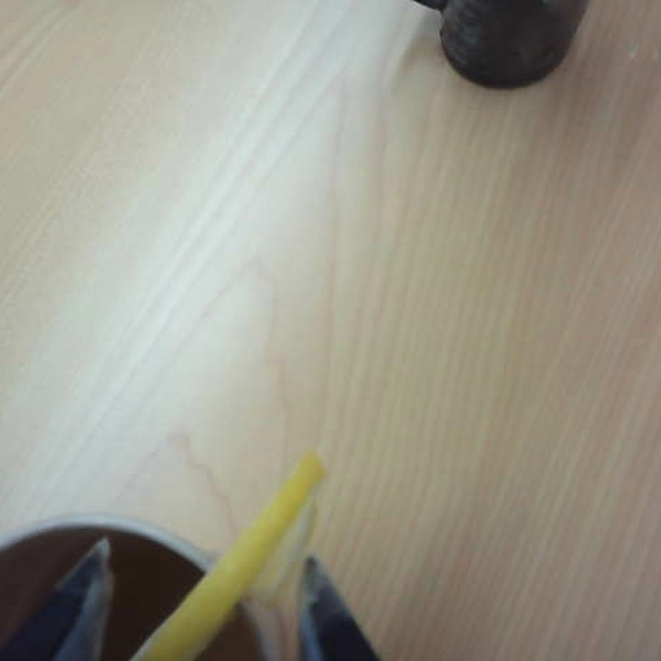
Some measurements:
how much to nudge the hand left or right for the cup located at (7, 581)
In metres, please. No need to be exact.
Answer:
0.04 m left
How far in front of the tool tip does the cup located at (7, 581) sit along the approach axis, ignoring sideways offset, in metres? No need to be exact.
Answer:
about 0.03 m
